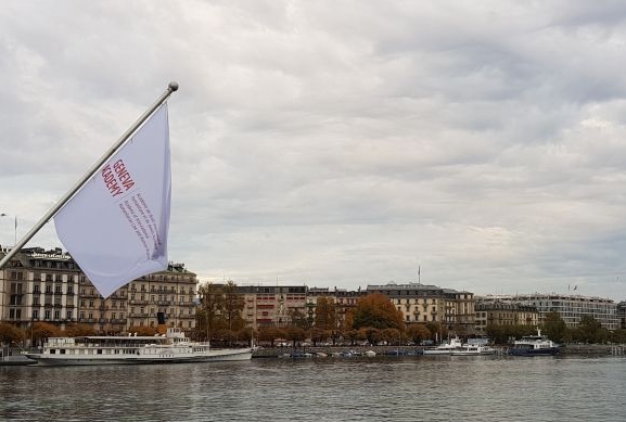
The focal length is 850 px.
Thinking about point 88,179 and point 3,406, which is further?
point 3,406

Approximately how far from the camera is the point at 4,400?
69870 mm

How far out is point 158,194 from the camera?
20.1m

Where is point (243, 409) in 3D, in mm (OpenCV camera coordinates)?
(-5244, 15003, 63735)

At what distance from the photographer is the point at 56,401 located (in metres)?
69.7

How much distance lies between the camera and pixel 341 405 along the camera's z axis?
6768cm

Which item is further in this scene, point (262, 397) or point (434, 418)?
point (262, 397)

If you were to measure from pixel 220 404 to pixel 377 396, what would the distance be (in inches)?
611

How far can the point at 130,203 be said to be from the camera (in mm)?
19802

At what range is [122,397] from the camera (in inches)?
2955

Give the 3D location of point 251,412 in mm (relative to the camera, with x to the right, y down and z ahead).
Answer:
(-4484, 14642, 61214)

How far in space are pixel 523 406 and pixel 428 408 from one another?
817 centimetres

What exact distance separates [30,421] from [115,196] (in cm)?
4023

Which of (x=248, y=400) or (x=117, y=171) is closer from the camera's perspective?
(x=117, y=171)

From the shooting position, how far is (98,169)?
19.5 meters

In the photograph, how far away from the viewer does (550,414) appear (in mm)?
60532

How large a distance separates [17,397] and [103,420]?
2211 cm

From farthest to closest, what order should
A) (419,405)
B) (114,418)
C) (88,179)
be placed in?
(419,405), (114,418), (88,179)

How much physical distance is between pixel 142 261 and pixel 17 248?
2757mm

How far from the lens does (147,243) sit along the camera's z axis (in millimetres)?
19678

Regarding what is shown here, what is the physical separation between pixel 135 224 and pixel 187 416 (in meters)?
41.8

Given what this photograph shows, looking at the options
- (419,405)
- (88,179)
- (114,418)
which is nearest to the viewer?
(88,179)

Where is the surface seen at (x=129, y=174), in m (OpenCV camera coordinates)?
(-4.31, -0.87, 19.90)
